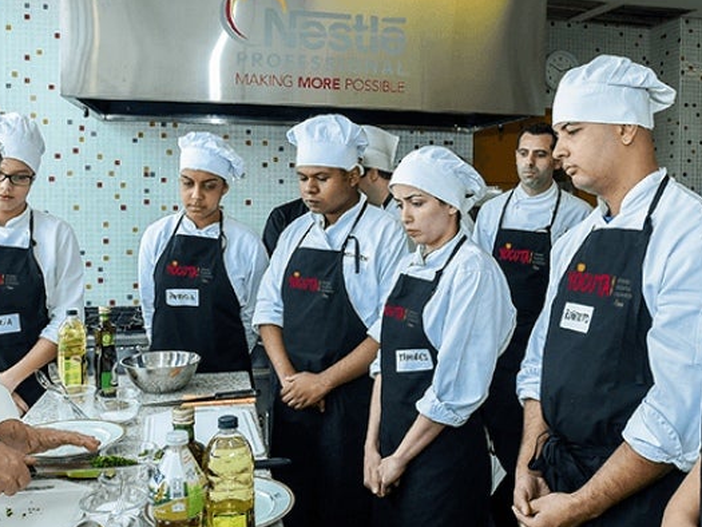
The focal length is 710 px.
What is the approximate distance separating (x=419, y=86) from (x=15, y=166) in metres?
1.82

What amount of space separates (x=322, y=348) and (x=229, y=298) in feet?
2.00

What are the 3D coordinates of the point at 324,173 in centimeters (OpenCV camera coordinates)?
(-10, -33, 260)

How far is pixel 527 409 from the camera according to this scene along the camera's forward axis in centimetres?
182

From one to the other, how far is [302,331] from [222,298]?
52cm

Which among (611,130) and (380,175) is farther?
(380,175)

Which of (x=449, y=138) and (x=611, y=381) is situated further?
(x=449, y=138)

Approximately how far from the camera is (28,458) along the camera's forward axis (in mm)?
1382

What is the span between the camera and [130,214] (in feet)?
12.0

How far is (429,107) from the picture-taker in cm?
343

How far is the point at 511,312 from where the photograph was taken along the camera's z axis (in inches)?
82.8

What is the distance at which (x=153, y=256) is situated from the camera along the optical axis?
119 inches

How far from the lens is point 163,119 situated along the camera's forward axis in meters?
3.63

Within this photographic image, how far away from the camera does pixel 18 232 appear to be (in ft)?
8.63

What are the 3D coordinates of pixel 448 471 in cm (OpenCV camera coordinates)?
(28, 59, 204)

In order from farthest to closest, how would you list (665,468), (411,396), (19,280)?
1. (19,280)
2. (411,396)
3. (665,468)

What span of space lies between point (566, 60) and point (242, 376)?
4.21 m

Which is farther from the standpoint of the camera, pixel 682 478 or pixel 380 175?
pixel 380 175

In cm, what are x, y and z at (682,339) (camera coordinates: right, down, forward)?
(66, 15, 142)

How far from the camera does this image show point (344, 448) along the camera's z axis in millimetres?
2407

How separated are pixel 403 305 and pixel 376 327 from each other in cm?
20

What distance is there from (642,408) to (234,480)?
0.84 meters

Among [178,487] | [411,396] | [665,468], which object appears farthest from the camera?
[411,396]
